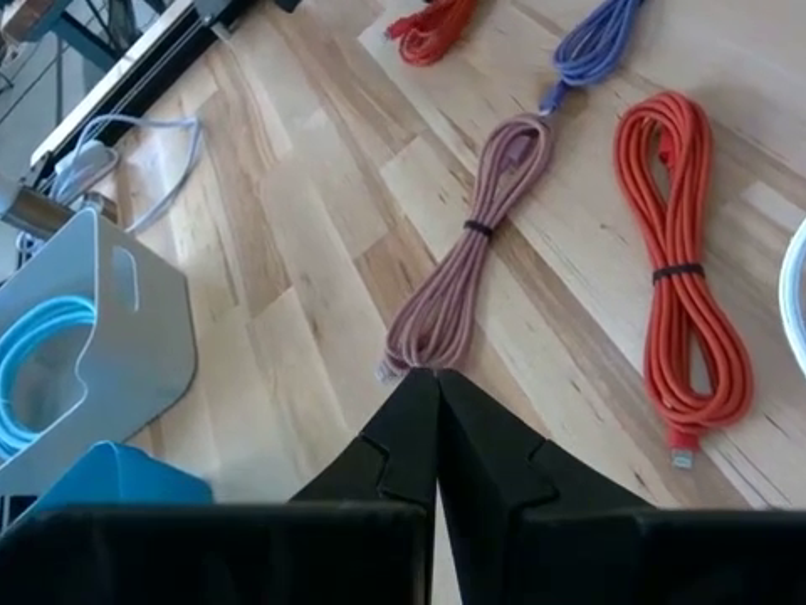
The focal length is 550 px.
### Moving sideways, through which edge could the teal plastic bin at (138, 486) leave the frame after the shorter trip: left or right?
Left.

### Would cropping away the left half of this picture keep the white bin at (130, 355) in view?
No.

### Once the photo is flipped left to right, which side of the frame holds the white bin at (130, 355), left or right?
Right.

